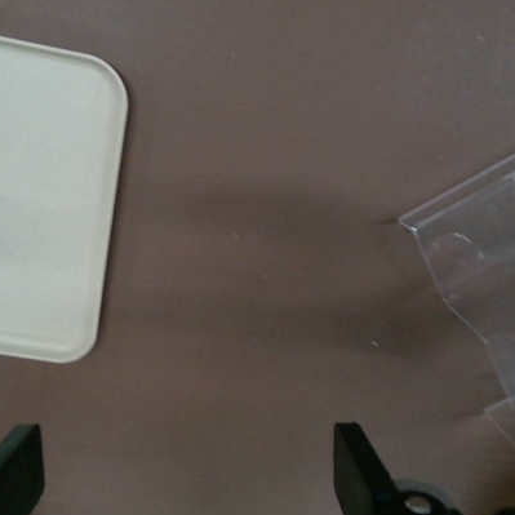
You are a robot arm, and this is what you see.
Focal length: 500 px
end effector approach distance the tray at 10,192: 26.8 centimeters
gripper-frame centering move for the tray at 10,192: Left by 16.7 centimeters, up by 7.2 centimeters
